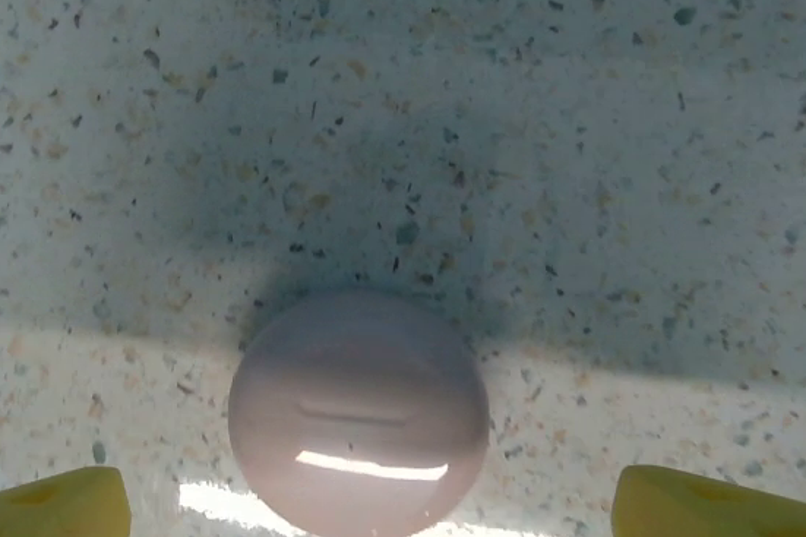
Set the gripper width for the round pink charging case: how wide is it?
2.1 inches
